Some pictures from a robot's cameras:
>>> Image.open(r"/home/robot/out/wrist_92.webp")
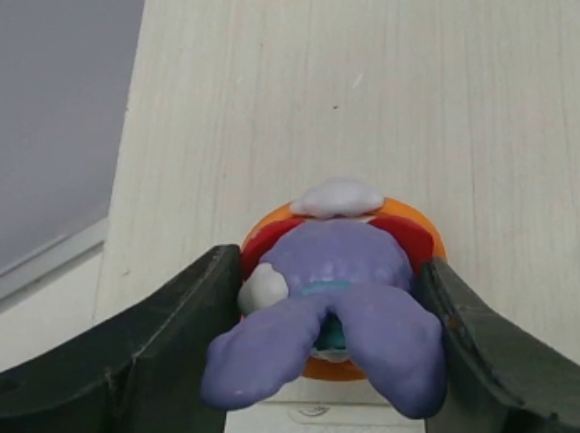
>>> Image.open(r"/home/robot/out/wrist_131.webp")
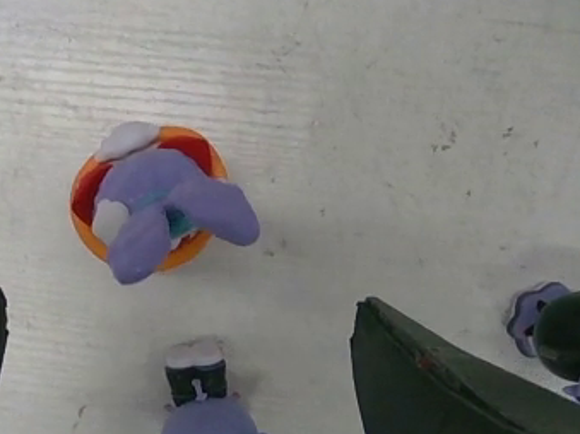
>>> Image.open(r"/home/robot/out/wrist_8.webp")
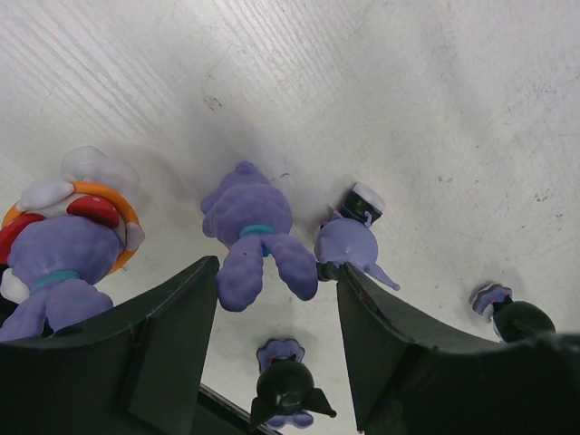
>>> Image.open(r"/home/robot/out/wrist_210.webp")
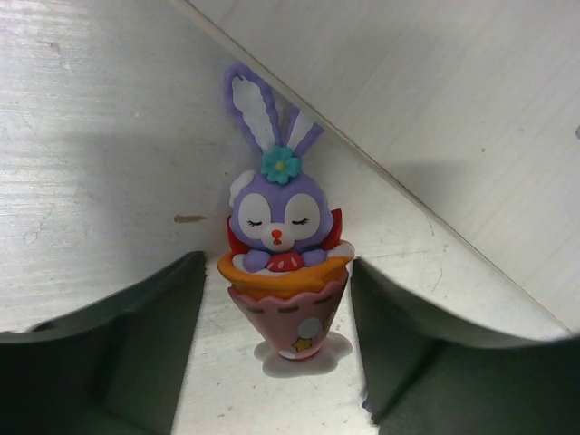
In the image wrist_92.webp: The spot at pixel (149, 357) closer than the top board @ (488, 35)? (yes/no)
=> Yes
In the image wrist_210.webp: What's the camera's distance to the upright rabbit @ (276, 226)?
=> Around 12.2 centimetres
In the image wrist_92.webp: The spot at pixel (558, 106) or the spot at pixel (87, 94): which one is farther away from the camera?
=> The spot at pixel (87, 94)
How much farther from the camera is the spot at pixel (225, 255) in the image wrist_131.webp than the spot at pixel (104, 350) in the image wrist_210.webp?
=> 19.4 centimetres
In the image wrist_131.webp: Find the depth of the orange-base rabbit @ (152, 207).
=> Around 16.7 centimetres
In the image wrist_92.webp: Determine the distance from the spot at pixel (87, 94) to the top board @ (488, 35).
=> Around 35.8 centimetres
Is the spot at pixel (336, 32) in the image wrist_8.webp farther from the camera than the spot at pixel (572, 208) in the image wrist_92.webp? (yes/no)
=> No
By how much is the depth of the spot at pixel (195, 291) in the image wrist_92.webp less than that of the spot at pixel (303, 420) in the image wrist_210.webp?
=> 12.4 centimetres
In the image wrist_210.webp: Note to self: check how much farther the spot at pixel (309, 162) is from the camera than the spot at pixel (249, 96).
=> Around 2.2 centimetres
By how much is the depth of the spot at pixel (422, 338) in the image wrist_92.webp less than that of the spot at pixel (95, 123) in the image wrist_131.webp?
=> 15.1 centimetres
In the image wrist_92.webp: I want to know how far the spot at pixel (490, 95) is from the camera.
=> Around 21.9 centimetres
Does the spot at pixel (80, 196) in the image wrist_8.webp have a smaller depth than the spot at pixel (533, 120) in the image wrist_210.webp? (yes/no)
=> No
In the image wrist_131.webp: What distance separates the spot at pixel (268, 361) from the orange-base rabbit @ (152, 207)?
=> Around 12.2 centimetres
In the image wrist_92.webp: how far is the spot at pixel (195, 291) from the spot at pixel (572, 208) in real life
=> Around 13.5 centimetres
